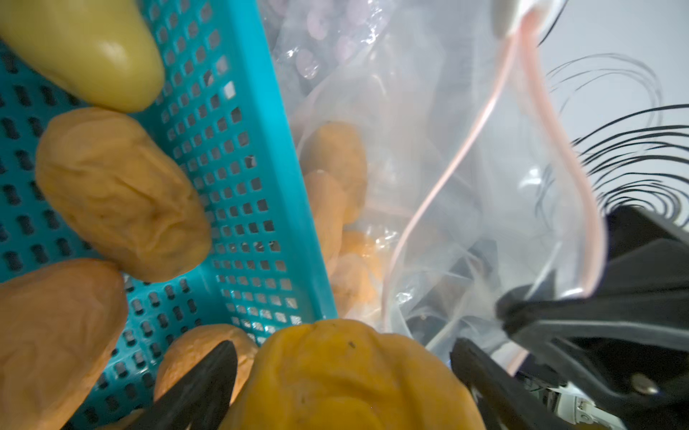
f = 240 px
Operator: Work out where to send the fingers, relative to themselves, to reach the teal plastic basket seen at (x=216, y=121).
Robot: 65 millimetres left, then 73 millimetres up, then 70 millimetres forward
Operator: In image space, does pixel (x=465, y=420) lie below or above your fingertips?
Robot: below
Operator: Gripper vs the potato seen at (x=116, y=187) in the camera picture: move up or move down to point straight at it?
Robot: up
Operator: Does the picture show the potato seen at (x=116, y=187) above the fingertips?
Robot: yes
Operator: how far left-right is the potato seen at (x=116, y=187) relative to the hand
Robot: 100 millimetres left
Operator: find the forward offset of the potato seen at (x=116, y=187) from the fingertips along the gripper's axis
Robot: 38 millimetres
